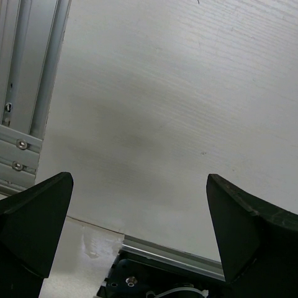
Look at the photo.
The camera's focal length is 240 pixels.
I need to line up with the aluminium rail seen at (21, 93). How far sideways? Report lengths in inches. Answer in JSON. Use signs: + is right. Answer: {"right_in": -5}
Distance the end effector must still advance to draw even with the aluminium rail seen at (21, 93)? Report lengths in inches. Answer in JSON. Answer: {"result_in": 5}
